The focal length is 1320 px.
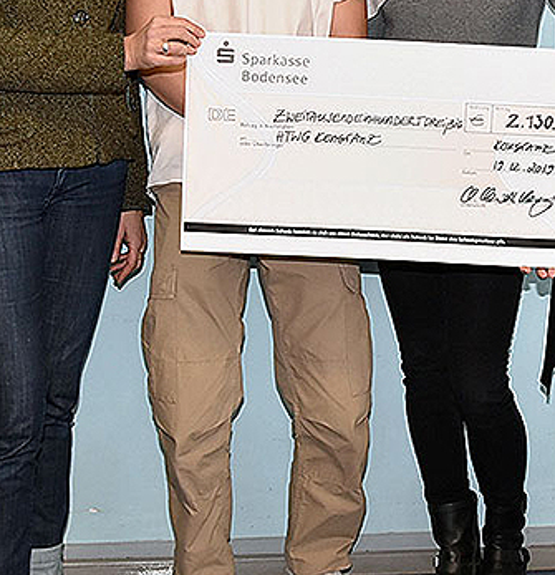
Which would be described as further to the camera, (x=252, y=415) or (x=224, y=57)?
(x=252, y=415)

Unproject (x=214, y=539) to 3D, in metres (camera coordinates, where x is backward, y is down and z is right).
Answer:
(-2.65, 0.49, -0.12)

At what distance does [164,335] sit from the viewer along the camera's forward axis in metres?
2.55

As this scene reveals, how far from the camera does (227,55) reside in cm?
234

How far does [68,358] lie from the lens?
248 centimetres

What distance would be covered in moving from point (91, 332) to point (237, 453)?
691 mm

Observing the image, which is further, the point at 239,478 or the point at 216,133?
the point at 239,478

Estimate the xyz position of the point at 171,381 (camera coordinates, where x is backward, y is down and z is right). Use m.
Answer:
(-2.55, 0.18, -0.20)

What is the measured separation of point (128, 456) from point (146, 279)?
1.35 ft

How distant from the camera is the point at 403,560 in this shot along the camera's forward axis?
10.1ft

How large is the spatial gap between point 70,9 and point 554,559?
171 cm

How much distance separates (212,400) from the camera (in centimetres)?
256

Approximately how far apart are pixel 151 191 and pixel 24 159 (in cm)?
40

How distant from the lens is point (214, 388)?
8.41 feet

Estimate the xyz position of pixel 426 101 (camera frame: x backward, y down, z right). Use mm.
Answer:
(-2361, -334, 268)

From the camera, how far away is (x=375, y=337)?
9.95 ft

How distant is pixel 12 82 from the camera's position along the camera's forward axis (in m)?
2.22

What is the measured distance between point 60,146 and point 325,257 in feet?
1.72

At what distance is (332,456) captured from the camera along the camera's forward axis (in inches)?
106

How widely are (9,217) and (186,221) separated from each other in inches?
12.6

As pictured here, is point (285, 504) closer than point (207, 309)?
No
